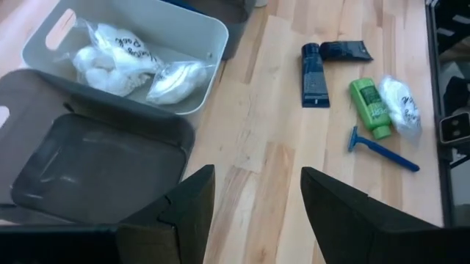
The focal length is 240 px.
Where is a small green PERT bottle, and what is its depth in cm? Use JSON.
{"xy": [371, 106], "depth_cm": 35.7}
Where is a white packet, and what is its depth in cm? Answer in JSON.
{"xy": [393, 90], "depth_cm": 35.1}
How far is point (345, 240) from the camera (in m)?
0.071
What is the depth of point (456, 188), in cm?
35.6
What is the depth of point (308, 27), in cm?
42.6
